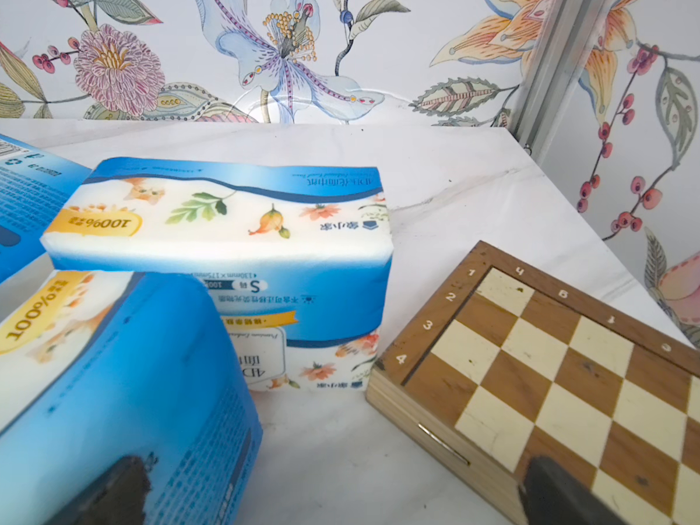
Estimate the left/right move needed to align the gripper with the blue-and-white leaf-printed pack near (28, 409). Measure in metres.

0.066 metres left or so.

